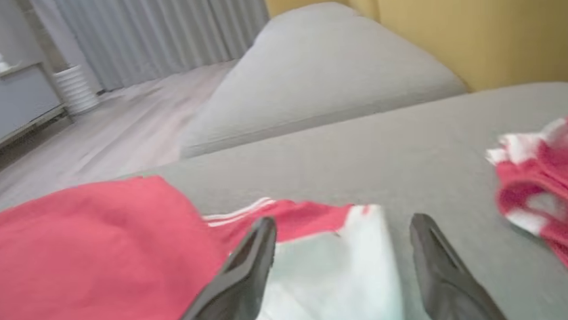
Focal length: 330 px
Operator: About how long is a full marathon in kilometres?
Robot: About 42 kilometres
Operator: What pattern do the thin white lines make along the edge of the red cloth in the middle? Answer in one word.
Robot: Stripes
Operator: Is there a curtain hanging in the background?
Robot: Yes, a grey one.
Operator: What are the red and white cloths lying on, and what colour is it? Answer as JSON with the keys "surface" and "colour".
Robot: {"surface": "sofa seat", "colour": "grey"}
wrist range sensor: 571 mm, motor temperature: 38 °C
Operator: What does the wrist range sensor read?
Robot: 571 mm
Operator: The yellow backrest seen at (548, 3) or the spot at pixel (427, 50): which one is farther away from the camera?
Robot: Looks like the spot at pixel (427, 50).
